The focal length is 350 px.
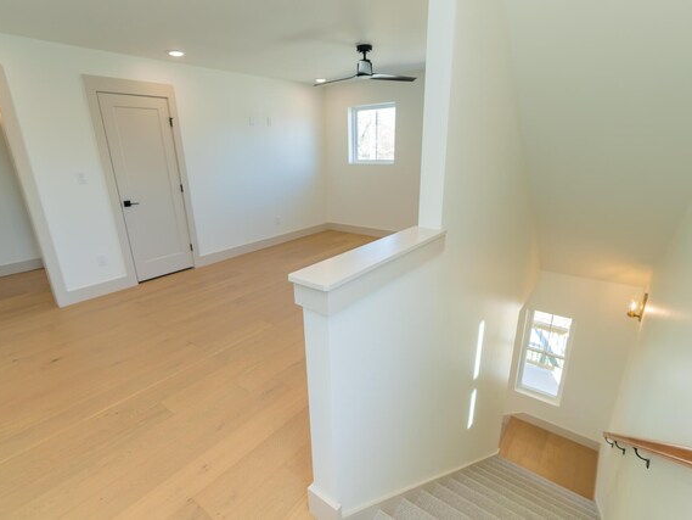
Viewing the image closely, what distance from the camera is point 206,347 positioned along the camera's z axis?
9.08ft

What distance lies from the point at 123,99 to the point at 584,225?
4.92m

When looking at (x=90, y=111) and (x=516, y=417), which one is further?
(x=516, y=417)

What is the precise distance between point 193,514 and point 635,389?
326 centimetres

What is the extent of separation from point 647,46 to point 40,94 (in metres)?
4.52

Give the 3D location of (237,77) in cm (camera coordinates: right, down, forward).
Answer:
(-144, -242, 459)

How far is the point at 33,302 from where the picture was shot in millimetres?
3595

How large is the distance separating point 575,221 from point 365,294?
318 cm

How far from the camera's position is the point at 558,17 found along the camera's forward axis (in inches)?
74.1

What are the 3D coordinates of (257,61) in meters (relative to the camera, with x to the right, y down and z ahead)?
(-1.02, -2.26, 3.96)

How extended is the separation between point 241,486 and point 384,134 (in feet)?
16.8

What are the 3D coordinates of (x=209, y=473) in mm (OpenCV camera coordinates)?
(-667, 1040, 1692)

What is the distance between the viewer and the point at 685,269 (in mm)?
2324

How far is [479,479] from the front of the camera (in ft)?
9.46

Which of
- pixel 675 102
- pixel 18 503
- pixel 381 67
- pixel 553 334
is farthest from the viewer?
pixel 553 334

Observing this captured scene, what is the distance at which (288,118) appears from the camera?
5.37m

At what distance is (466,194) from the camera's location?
1948 mm

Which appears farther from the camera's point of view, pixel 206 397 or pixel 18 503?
pixel 206 397

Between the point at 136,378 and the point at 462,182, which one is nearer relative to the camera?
the point at 462,182

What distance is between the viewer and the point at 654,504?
1622 millimetres

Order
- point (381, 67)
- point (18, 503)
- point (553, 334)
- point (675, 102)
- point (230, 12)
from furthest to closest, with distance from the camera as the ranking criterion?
1. point (553, 334)
2. point (381, 67)
3. point (230, 12)
4. point (675, 102)
5. point (18, 503)

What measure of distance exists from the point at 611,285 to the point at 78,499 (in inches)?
221

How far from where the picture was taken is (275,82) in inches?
199
